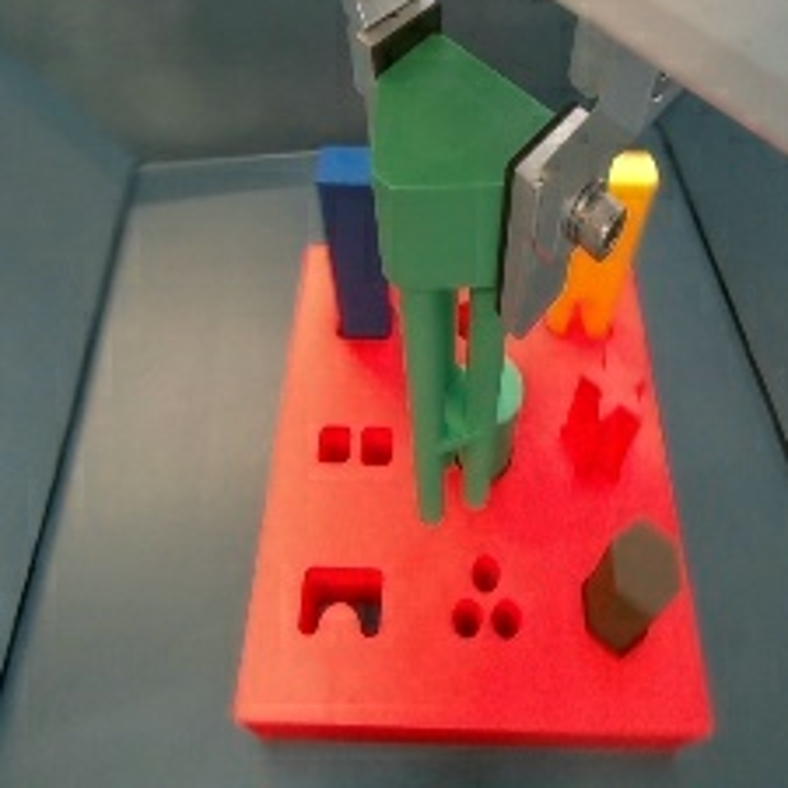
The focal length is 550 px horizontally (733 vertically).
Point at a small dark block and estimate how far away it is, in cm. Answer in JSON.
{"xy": [635, 583], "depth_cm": 23.8}
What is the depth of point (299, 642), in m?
0.27
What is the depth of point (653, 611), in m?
0.23
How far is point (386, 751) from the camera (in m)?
0.29
